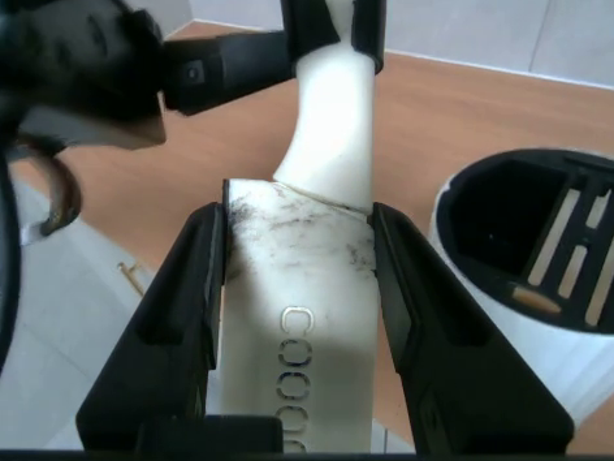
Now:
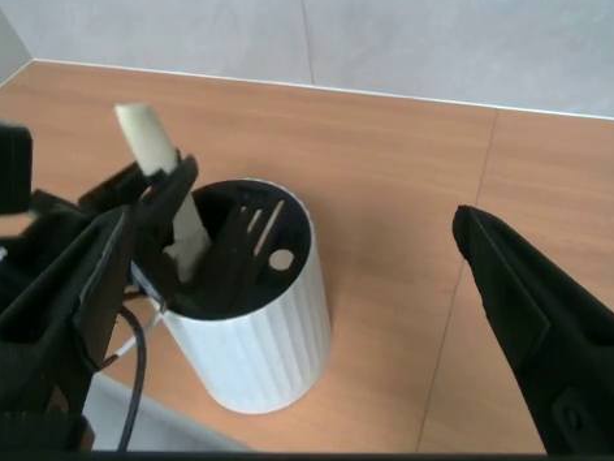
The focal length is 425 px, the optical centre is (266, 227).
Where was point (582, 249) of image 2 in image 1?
out of view
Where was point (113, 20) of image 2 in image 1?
out of view
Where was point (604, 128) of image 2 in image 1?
out of view
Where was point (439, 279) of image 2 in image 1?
out of view
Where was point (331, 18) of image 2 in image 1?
out of view
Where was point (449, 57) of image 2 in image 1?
out of view
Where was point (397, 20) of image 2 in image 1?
out of view
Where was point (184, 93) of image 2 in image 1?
hidden
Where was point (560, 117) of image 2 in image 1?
out of view
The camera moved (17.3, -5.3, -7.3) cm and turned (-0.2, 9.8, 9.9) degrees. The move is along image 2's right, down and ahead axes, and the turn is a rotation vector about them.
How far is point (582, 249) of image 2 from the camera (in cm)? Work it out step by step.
Same point in image 1: out of view, so can't triangulate
Estimated depth ≈ 52.2 cm
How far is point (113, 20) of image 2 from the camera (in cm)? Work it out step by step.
Same point in image 1: out of view, so can't triangulate
Estimated depth ≈ 87.0 cm
